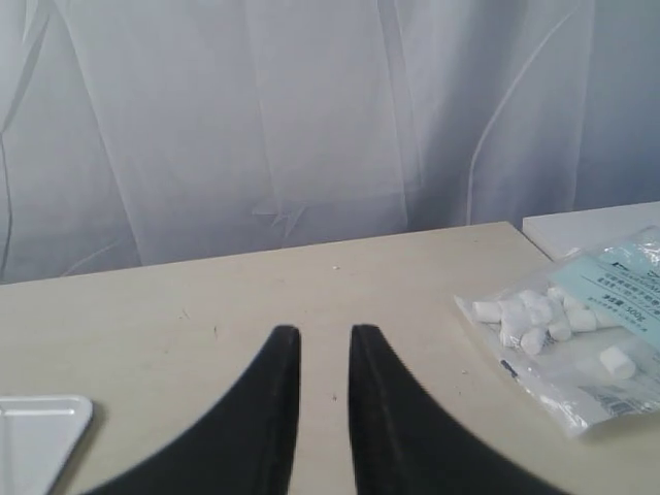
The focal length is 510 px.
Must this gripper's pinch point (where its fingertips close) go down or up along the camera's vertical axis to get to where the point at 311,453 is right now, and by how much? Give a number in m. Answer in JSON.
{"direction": "down", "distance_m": 0.160}

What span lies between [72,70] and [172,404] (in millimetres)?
504

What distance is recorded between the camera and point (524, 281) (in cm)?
57.1

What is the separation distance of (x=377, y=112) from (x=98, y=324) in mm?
492

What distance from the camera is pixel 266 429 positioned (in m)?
0.07

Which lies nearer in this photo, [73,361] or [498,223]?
[73,361]

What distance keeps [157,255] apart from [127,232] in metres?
0.06

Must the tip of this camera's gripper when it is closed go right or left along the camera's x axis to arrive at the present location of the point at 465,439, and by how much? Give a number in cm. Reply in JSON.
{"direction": "right", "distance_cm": 2.0}

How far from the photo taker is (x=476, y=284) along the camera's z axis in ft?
2.08

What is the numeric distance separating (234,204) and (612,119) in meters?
0.63

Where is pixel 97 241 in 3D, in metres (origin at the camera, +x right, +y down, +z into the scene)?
(-0.392, 0.026, 0.867)

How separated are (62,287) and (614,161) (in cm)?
89.1

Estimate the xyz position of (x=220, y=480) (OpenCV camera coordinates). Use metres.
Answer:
(-0.013, 0.030, 0.061)

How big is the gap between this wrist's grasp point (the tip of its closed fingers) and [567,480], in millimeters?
366

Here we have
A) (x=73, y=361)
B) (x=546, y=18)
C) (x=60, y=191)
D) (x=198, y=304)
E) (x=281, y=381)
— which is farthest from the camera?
(x=60, y=191)

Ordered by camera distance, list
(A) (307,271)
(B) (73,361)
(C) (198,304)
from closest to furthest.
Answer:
(B) (73,361), (C) (198,304), (A) (307,271)

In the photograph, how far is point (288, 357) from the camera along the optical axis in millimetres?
98

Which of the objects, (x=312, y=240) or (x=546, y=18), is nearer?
(x=546, y=18)

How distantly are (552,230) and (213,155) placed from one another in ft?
1.70

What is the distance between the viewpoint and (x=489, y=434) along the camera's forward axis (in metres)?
0.43

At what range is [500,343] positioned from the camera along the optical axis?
528 millimetres

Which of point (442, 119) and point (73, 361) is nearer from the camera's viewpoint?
point (73, 361)

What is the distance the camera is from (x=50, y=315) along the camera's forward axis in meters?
0.65

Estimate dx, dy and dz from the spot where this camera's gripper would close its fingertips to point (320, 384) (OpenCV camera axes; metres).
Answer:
(-0.008, 0.124, 0.383)

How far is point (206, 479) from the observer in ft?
0.20

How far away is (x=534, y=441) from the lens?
0.42 m

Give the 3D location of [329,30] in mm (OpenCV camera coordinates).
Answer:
(1, -279, 726)
